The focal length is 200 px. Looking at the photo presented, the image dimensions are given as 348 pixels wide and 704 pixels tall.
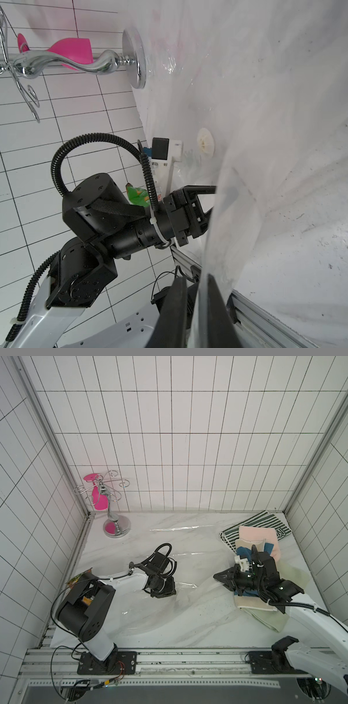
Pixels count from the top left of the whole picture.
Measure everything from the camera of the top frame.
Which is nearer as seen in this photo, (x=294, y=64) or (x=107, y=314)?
(x=294, y=64)

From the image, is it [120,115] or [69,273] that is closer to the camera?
[69,273]

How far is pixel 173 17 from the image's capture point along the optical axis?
365 millimetres

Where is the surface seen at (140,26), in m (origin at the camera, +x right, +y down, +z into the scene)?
(-0.084, -0.361, 0.528)

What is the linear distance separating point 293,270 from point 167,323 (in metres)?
0.251

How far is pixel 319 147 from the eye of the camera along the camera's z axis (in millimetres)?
173

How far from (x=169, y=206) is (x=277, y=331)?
27.0 centimetres

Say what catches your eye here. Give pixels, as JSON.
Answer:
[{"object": "raised sheet", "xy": [270, 151]}]

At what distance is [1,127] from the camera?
67.1 centimetres

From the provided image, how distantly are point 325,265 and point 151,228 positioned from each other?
216mm

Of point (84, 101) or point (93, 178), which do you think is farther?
point (84, 101)

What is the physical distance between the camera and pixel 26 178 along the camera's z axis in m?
0.676

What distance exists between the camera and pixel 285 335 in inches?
11.30

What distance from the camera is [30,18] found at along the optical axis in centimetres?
57.5

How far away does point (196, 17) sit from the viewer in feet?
0.993

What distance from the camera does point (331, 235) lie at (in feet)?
0.601

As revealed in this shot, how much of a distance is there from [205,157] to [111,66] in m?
0.398

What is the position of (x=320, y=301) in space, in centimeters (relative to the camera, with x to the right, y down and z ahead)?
(17.6, 14.3, 21.4)
